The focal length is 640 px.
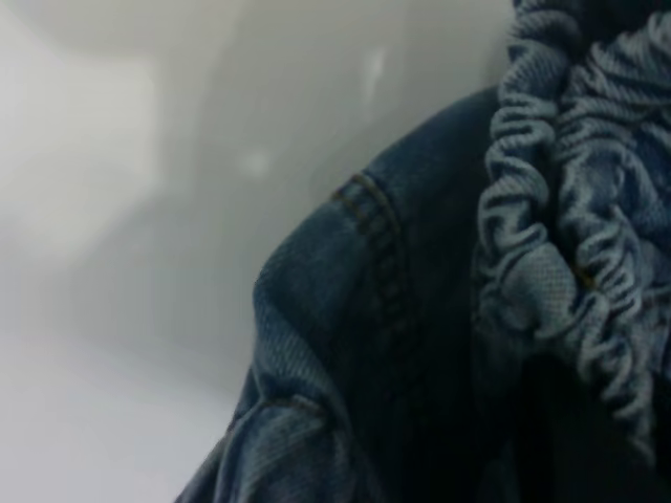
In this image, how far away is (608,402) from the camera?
107 millimetres

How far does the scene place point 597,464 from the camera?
87 mm

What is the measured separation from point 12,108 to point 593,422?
145 millimetres

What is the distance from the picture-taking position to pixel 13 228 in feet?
0.534

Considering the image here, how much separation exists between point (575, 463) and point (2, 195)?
14.3cm

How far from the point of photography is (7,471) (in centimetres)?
17.9

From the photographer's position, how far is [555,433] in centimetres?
9.7

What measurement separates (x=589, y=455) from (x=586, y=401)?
0.060ft

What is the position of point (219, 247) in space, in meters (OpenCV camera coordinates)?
(-0.033, -0.003, 0.174)

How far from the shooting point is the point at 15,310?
6.63 inches

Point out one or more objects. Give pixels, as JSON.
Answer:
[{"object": "gathered waistband", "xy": [567, 240]}]

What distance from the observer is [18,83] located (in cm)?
15.5

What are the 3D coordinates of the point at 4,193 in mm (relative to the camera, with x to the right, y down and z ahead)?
(-83, -16, 160)

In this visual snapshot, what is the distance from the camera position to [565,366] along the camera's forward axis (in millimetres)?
116
